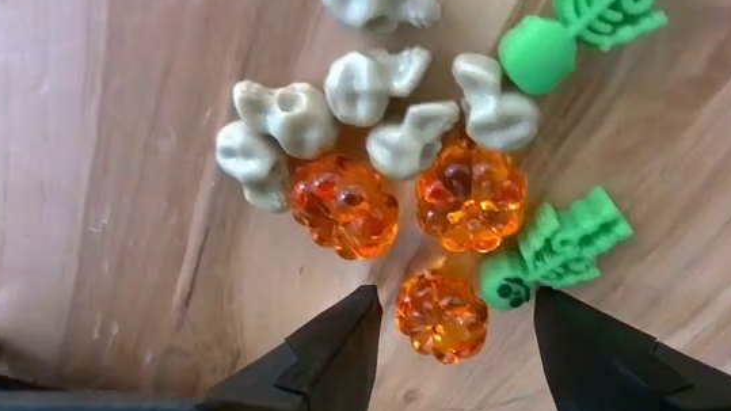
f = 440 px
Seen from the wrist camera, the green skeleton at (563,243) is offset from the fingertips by 2.1 cm to the right.
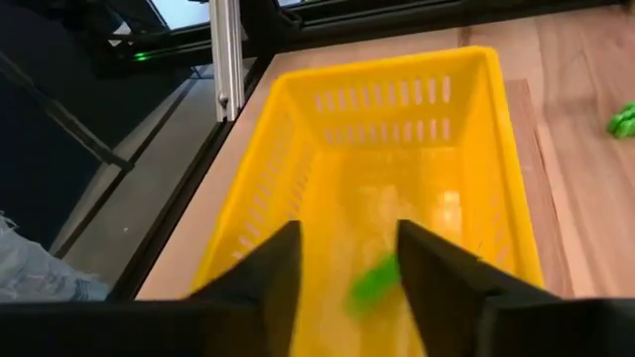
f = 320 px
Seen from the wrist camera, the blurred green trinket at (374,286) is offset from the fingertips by 1.4 cm to the right.
